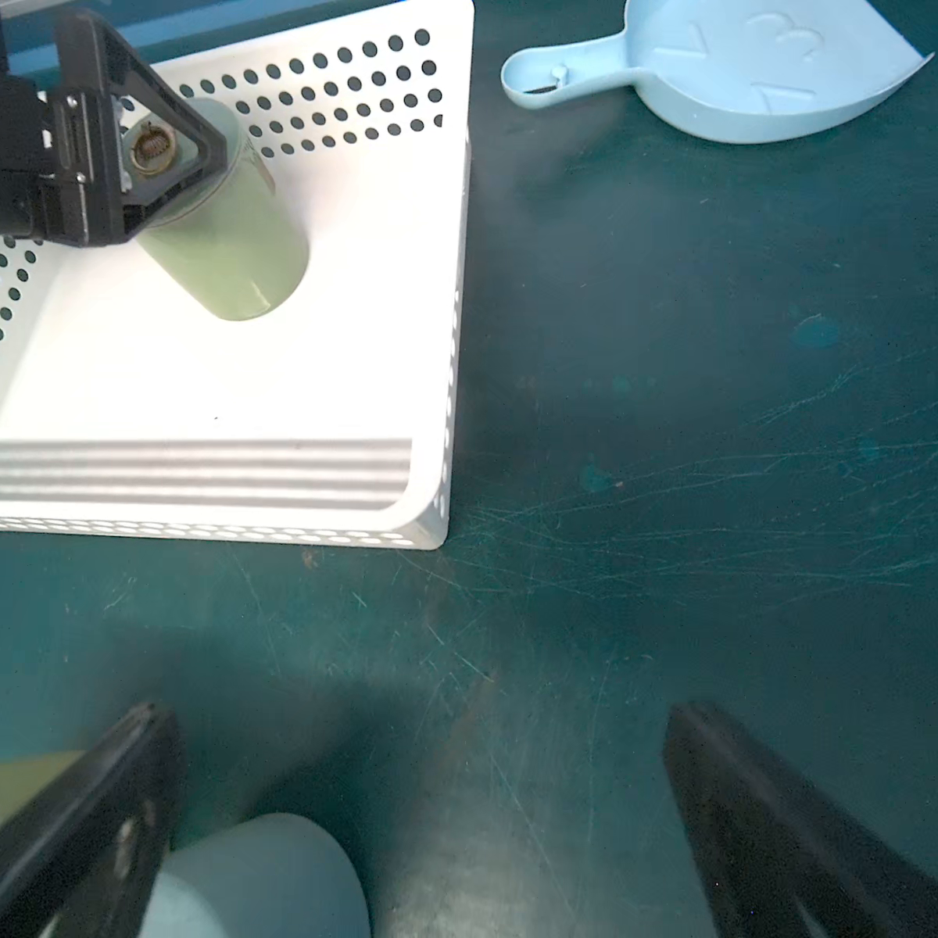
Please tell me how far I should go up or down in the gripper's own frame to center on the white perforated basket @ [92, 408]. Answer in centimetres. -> 4.1 cm down
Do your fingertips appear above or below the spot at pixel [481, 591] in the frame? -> below
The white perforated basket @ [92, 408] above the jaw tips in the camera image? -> yes
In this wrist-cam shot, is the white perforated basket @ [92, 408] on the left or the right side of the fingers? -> left
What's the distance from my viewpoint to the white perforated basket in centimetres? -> 33.6 cm
